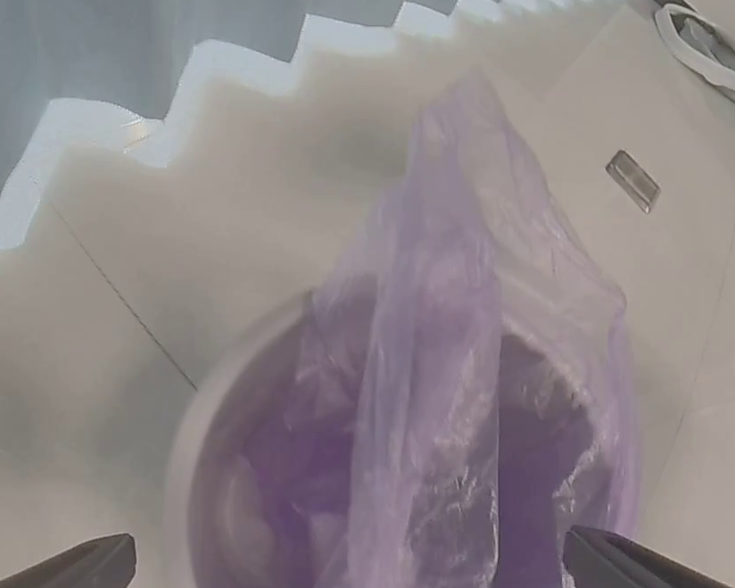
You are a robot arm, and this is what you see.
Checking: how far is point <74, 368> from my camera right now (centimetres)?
37.1

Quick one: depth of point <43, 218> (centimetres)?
42.0

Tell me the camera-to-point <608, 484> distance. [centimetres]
21.3

